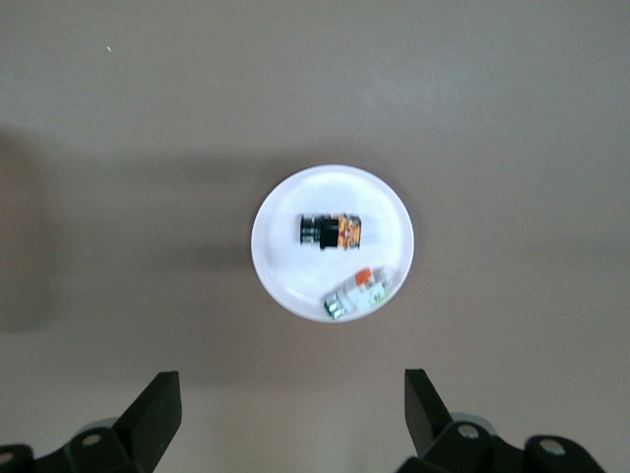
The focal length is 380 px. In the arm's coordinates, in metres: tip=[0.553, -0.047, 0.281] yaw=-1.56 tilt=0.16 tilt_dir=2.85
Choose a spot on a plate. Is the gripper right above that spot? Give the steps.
Plate: at (298, 273)
Where the gripper would land: (315, 230)
Error right in the picture ~ -0.022 m
Error up in the picture ~ -0.060 m
Picture right, in the arm's axes = (cos(yaw), sin(yaw)) = (cos(-1.56), sin(-1.56)) = (0.011, -1.000)
Picture up, in the arm's axes = (-sin(yaw), cos(yaw)) = (1.000, 0.011)
Move = error right * picture right + error up * picture up = -0.022 * (0.011, -1.000) + (-0.060) * (1.000, 0.011) = (-0.060, 0.021) m
Goal = tip + move = (0.553, -0.047) + (-0.060, 0.021) = (0.493, -0.026) m
Distance to move = sqrt((-0.060)**2 + 0.021**2) = 0.064 m
Lined up (within 0.02 m)? 0.064 >= 0.02, so no
